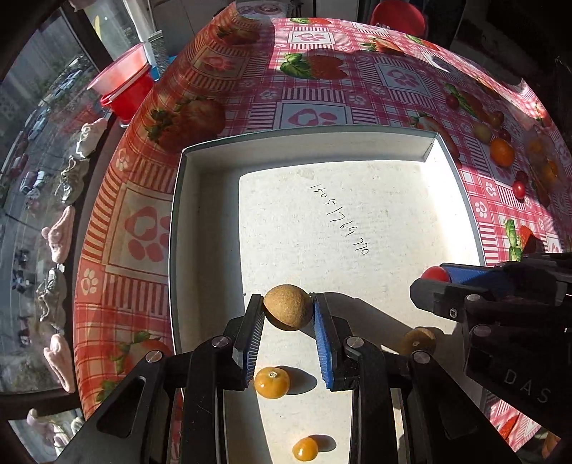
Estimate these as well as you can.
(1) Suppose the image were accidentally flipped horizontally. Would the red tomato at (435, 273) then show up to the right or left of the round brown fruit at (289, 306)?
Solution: left
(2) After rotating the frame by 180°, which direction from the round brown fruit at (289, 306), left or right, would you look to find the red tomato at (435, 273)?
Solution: left
